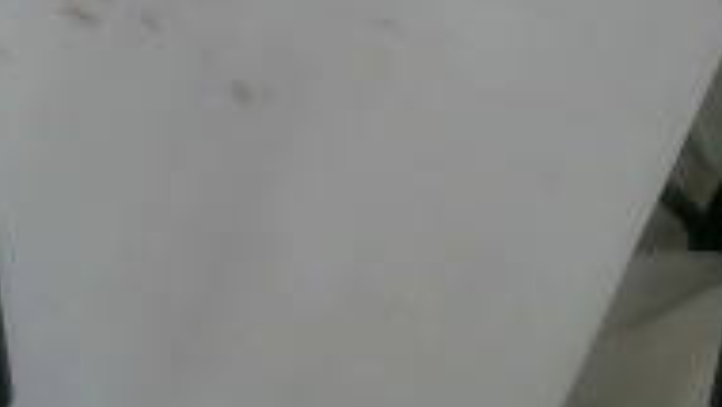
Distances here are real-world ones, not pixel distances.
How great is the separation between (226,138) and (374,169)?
0.190 feet

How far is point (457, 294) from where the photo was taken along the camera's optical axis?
32.5 centimetres

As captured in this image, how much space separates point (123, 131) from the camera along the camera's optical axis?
1.022ft

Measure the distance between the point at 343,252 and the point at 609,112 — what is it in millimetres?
113

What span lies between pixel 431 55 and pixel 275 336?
0.404 feet

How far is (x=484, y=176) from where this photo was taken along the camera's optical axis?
0.321m

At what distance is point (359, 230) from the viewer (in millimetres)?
320

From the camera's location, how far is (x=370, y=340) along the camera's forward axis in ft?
1.064

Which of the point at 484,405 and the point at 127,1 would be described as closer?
the point at 127,1

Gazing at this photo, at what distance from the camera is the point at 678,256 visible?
1.710 ft

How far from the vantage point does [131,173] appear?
0.313 metres

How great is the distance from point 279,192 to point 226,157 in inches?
0.96

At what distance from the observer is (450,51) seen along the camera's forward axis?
1.037 feet

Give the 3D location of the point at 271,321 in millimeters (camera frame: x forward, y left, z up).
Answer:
(321, 36, -46)

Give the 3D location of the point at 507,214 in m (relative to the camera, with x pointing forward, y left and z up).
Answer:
(0.323, -0.055, -0.005)

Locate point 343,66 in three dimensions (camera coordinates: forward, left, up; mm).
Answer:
(314, 7, 51)

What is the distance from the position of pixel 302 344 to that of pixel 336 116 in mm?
90

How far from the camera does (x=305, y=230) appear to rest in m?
0.319

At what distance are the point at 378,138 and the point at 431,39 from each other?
42 mm
